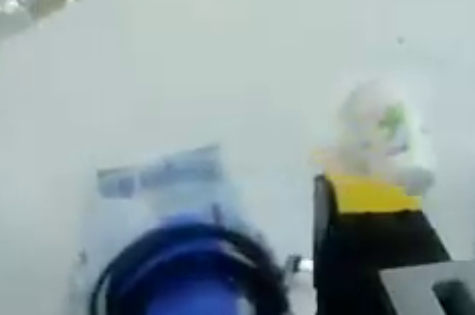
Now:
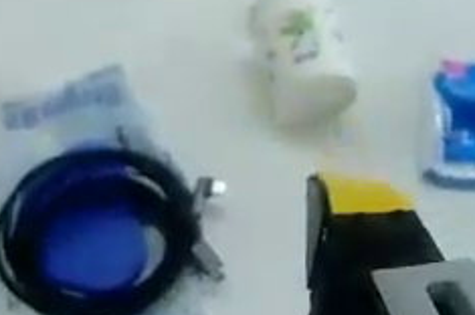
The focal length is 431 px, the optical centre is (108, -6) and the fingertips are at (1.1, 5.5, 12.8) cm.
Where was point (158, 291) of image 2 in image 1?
out of view
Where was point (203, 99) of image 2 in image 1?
[291, 181]
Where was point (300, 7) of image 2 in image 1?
[392, 102]
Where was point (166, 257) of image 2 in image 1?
out of view
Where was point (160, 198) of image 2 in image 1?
[252, 272]
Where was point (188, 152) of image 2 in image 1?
[279, 231]
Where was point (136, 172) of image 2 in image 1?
[231, 248]
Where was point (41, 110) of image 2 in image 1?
[138, 181]
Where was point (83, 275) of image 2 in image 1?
out of view
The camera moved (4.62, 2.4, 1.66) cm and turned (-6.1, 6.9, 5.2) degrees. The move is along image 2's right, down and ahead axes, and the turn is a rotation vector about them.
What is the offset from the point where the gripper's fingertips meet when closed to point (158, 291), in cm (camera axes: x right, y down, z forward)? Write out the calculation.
Match in image 1: out of view, so can't triangulate
Depth ~ 17.0 cm
Right of the camera ~ 2.4 cm
Down from the camera ~ 14.4 cm
Offset = (right, down, depth) - fingertips = (2.4, 14.4, 17.0) - (1.1, 5.5, 12.8) = (1.3, 8.9, 4.2) cm
Between the fingers? no
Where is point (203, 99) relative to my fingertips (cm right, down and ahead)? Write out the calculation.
Match in image 1: (291, 181)
Lens distortion: too large to triangulate
Depth ~ 29.9 cm
Right of the camera ~ 6.9 cm
Down from the camera ~ 7.7 cm
Offset = (right, down, depth) - fingertips = (6.9, 7.7, 29.9) - (1.1, 5.5, 12.8) = (5.8, 2.2, 17.1) cm
Between the fingers? no
